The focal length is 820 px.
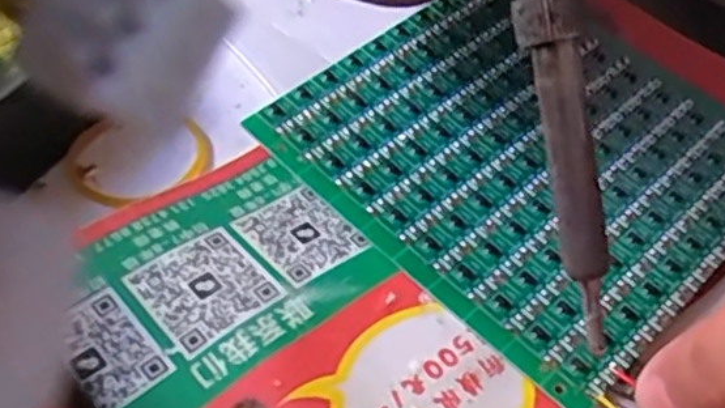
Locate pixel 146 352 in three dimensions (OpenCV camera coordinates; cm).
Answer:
(-4.1, 2.9, 15.8)

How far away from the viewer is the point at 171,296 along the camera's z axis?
0.542 ft

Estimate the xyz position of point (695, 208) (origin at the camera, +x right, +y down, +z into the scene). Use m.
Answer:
(0.076, 0.001, 0.184)

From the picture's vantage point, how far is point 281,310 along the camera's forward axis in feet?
0.54

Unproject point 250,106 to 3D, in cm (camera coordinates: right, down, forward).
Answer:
(-2.8, -2.4, 20.9)

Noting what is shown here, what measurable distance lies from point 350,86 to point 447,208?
0.136ft

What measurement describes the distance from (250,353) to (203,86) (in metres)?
0.08

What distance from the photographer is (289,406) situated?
0.497ft

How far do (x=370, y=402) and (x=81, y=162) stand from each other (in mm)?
92

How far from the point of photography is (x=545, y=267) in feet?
0.57

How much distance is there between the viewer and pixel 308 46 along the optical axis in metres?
0.23

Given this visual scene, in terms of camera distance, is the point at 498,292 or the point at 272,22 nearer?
the point at 498,292

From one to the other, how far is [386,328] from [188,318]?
0.129ft

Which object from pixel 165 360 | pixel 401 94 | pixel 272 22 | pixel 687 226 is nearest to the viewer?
pixel 165 360

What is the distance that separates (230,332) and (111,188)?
0.05 meters

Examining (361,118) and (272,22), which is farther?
(272,22)

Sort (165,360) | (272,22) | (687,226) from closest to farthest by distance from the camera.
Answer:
(165,360)
(687,226)
(272,22)

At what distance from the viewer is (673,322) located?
0.545ft

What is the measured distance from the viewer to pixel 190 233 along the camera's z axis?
0.18m

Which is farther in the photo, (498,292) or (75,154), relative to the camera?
(75,154)

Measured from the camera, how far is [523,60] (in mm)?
210

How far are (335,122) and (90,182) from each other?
58mm

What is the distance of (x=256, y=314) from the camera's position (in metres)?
0.16
